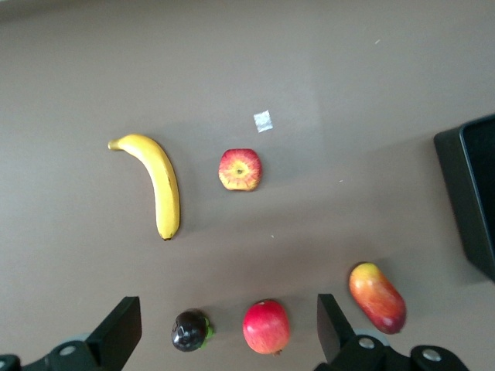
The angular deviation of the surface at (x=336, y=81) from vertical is 90 degrees.
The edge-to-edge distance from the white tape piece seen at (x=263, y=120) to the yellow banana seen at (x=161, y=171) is 150 mm.
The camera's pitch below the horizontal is 83 degrees.
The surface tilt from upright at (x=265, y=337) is 84 degrees.
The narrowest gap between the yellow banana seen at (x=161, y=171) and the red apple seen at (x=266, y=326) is 172 mm.
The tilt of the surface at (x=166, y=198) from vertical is 76 degrees.
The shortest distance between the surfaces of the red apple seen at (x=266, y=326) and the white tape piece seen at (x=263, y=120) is 277 mm.
